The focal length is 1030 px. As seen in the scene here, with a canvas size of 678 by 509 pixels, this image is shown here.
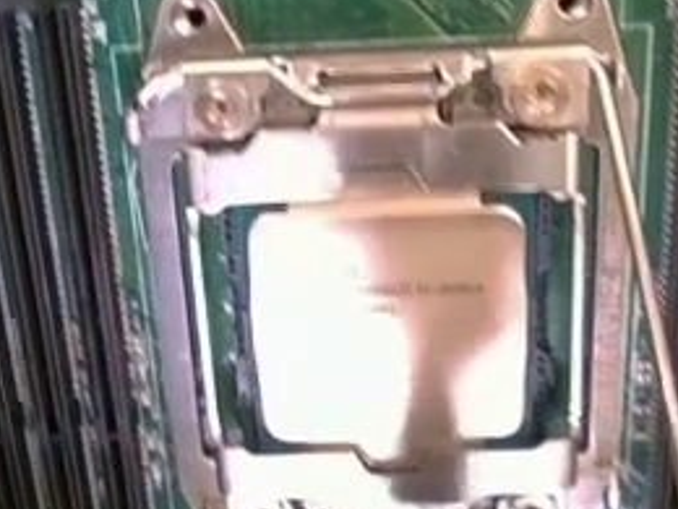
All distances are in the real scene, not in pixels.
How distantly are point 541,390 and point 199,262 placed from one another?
0.06m

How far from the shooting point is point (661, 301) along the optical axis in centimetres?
16.3

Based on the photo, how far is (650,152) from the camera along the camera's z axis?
15.7 cm

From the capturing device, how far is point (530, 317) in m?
0.16

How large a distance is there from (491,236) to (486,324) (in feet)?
0.05

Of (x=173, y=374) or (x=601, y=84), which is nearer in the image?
(x=601, y=84)

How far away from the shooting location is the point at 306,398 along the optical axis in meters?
0.17

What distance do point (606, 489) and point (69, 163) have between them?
0.10 meters

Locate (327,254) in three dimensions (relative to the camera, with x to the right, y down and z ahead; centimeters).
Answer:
(-0.2, 0.0, 15.9)

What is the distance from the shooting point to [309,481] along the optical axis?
171mm

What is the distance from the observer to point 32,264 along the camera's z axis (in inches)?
6.61

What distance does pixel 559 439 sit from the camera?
0.550 feet

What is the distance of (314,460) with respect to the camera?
0.556 ft

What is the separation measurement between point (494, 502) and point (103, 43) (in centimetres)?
9.9

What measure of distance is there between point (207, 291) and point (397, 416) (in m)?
0.04

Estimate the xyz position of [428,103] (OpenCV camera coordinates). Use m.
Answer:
(0.013, -0.022, 0.153)

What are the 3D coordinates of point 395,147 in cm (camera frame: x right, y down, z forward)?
(0.8, -1.6, 15.4)

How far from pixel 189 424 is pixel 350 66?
0.07 m

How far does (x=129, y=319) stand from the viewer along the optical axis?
0.17 meters
